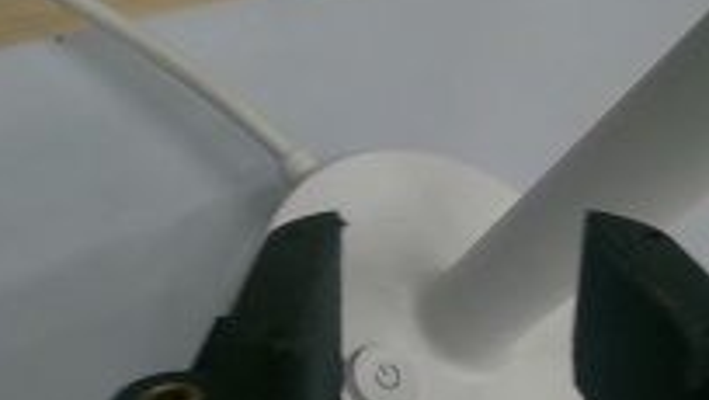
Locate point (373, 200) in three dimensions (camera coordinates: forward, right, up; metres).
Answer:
(0.187, 0.005, 0.000)

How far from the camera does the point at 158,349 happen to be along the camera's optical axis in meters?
0.178

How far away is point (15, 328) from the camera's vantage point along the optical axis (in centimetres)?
16.8

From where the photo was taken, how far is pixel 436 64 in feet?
0.910

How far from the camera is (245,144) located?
0.221 m

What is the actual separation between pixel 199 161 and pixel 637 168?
12.8 centimetres

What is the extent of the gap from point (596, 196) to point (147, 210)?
12.1 centimetres

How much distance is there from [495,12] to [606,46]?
0.190ft

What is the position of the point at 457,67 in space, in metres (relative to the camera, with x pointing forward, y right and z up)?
(0.281, 0.039, 0.049)

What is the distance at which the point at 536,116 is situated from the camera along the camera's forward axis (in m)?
0.284

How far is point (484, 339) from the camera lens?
0.163 metres

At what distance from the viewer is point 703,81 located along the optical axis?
0.108 m

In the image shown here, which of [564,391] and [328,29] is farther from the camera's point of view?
[328,29]

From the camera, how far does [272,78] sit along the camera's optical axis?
242 millimetres

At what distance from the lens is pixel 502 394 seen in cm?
17.0

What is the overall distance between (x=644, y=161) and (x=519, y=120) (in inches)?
6.38

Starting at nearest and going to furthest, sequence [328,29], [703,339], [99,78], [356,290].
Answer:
[703,339] → [356,290] → [99,78] → [328,29]

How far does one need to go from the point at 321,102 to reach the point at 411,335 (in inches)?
3.93

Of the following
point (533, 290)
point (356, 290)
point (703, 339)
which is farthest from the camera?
point (356, 290)

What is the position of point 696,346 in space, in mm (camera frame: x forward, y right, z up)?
(70, 33, -14)

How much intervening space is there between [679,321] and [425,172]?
127mm

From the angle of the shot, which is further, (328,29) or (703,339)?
(328,29)

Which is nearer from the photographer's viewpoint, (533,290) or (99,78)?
(533,290)
